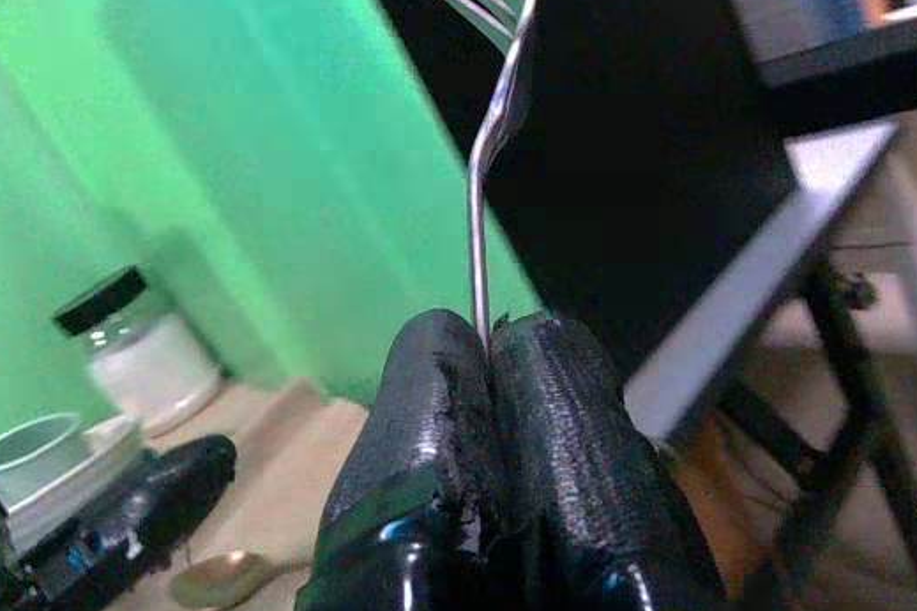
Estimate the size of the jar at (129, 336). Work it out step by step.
Physical size ≈ 14.7 cm
Edges: (94, 287), (186, 416)
Size in the image = √((186 − 94)² + (416 − 287)²) = 158 px
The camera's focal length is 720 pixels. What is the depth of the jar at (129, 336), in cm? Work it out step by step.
Depth = focal length × physical size / size in the image = 720 × 14.7 / 158 = 67.0 cm
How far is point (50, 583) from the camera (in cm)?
24.9
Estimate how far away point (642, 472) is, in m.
0.064
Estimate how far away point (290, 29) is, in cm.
32.6
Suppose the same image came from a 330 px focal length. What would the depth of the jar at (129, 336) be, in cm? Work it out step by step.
Depth = focal length × physical size / size in the image = 330 × 14.7 / 158 = 30.7 cm
